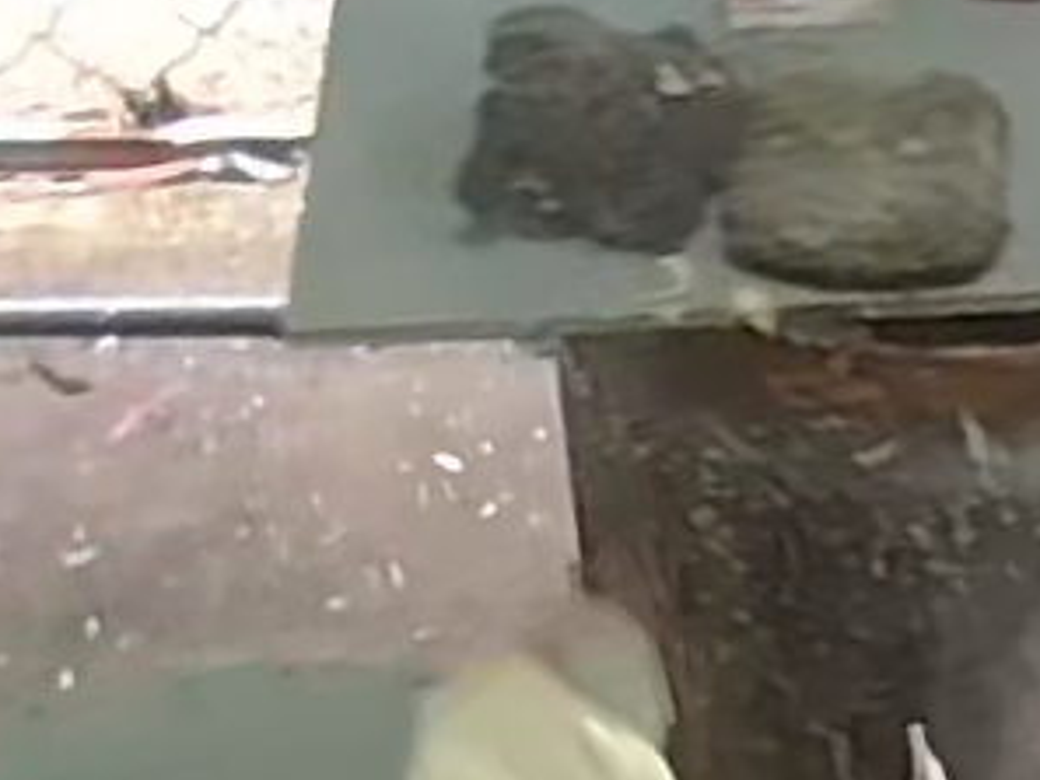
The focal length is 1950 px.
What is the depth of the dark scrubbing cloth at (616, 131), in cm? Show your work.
Edge pixels: (473, 112), (733, 162)
Physical size ≈ 10.5 cm
Size in pixels = √((733 - 473)² + (162 - 112)²) = 265 px
Depth = focal length × physical size / size in pixels = 1950 × 10.5 / 265 = 77.3 cm
